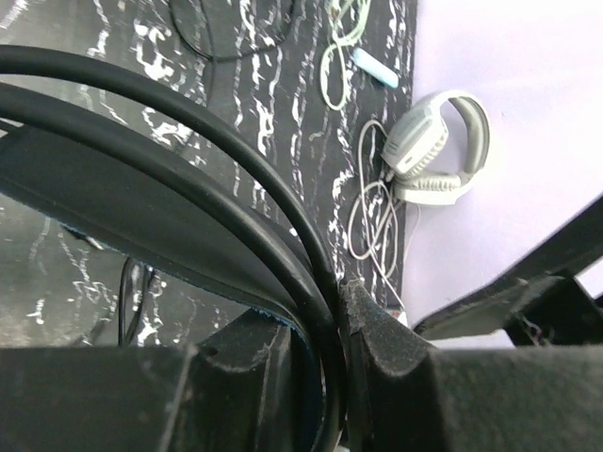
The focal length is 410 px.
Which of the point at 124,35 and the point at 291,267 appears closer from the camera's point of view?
the point at 291,267

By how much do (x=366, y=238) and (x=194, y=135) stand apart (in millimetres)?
341

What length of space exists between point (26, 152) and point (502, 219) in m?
0.731

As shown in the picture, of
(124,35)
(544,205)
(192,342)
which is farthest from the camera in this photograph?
(544,205)

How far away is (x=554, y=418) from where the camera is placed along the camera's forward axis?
0.096 ft

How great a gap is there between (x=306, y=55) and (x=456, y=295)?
0.498 meters

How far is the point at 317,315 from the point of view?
0.101m

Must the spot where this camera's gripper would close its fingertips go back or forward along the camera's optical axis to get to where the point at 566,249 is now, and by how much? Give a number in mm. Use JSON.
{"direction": "forward", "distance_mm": 36}

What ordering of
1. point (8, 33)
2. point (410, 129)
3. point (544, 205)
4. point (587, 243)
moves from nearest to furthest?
point (587, 243), point (8, 33), point (410, 129), point (544, 205)

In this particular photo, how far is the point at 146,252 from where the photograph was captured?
0.097m

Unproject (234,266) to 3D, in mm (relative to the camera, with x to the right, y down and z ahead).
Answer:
(-16, 10, 100)

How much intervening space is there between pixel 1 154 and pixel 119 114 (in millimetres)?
232

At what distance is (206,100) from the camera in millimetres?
371

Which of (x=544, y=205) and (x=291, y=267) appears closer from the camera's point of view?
(x=291, y=267)

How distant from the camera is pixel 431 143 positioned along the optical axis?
601 mm

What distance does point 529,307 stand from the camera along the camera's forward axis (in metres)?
0.209

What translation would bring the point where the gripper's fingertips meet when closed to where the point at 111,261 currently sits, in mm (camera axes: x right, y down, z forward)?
(-146, 7, 157)

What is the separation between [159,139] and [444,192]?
0.461 m

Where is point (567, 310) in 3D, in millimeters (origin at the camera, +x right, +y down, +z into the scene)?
(138, 44, 201)

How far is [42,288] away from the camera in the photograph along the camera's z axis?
27.0 centimetres

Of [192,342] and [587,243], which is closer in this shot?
[587,243]

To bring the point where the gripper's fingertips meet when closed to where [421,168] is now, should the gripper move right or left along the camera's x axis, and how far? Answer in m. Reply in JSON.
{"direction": "right", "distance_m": 0.180}

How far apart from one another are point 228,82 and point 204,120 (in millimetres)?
314

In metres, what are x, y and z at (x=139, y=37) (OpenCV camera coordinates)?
(-0.123, -0.144, 0.319)

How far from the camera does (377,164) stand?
0.648 m

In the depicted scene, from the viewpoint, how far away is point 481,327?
0.204 m

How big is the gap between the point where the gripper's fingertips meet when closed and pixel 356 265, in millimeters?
462
